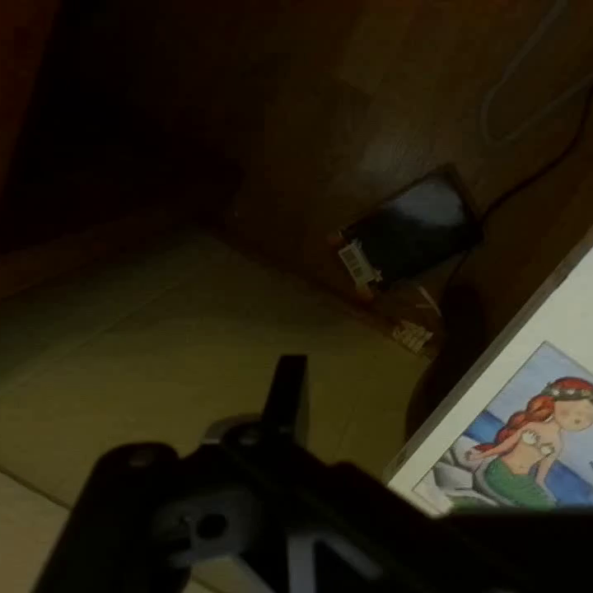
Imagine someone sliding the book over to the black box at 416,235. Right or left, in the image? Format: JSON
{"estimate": "left"}
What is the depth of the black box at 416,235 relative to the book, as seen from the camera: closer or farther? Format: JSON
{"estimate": "farther"}
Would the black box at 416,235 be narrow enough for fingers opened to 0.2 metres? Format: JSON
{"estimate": true}
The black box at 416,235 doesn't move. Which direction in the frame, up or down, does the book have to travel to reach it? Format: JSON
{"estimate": "up"}
